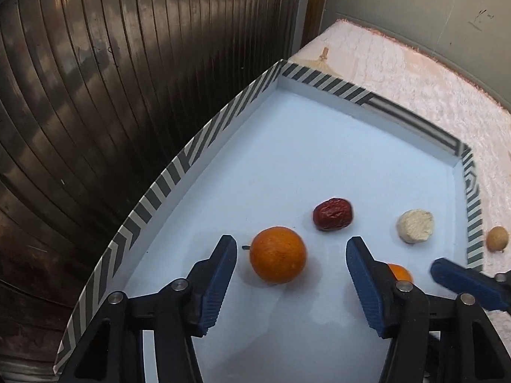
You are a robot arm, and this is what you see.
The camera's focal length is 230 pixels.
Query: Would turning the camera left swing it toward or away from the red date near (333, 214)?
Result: Away from.
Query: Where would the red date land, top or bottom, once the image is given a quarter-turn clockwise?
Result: Bottom.
